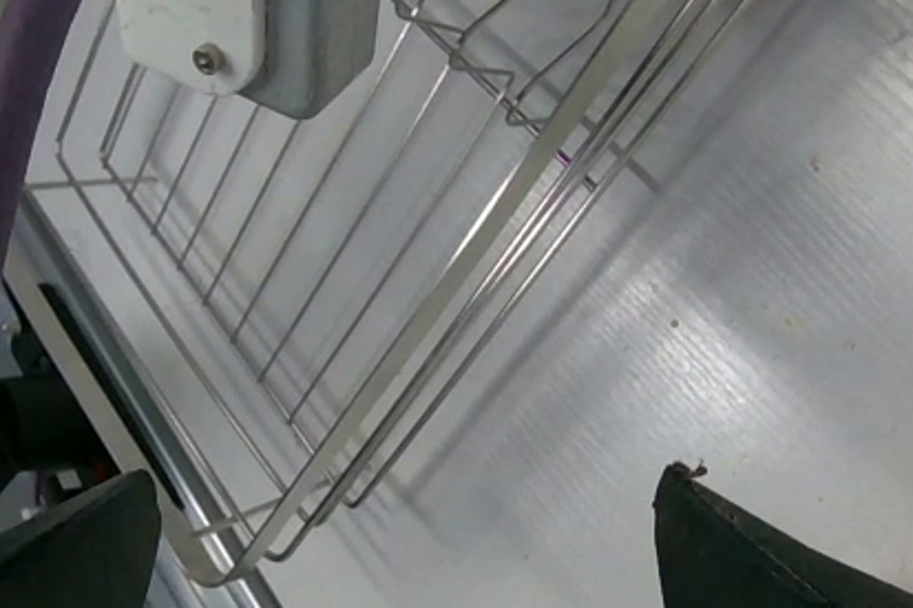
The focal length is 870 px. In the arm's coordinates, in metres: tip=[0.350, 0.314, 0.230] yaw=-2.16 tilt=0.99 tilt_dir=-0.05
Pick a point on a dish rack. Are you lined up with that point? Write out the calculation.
Dish rack: at (350, 250)
Going straight down, the gripper lands at: (787, 398)
Gap right in the image ≈ -0.214 m
Gap up in the image ≈ 0.064 m
Image right, in the arm's axes = (cos(yaw), sin(yaw)) = (cos(-2.16), sin(-2.16)) = (-0.556, -0.831)
Image up, in the arm's axes = (-sin(yaw), cos(yaw)) = (0.831, -0.556)
Move = gap right × image right + gap up × image up = -0.214 × (-0.556, -0.831) + 0.064 × (0.831, -0.556) = (0.172, 0.142) m
New position = tip + move = (0.350, 0.314) + (0.172, 0.142) = (0.522, 0.456) m
Length of the move = √(0.172² + 0.142²) = 0.223 m
Lined up (within 0.02 m)? 0.223 ≥ 0.02, so no
